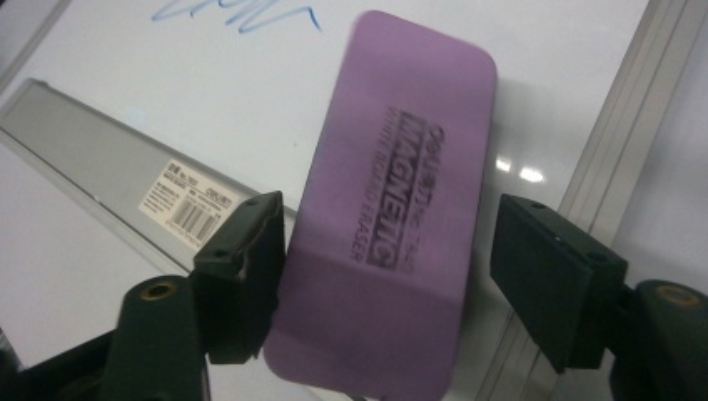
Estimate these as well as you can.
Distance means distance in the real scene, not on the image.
Distance of the spot at [50, 338] relative to the spot at [77, 64]?
=> 20.7 cm
I'd like to know the distance between the spot at [129, 218] and the flat purple magnetic eraser at [388, 208].
=> 15.4 cm
Estimate depth: the spot at [77, 64].
=> 28.0 cm
What's the camera depth reading for the flat purple magnetic eraser at [388, 208]?
=> 9.3 cm
Report the depth value at the spot at [129, 218].
=> 18.5 cm
Okay, how far behind the spot at [194, 355] does the spot at [189, 192] sit?
=> 12.3 cm
Compute the depth difference, the spot at [50, 338] minus the spot at [530, 177].
=> 6.5 cm
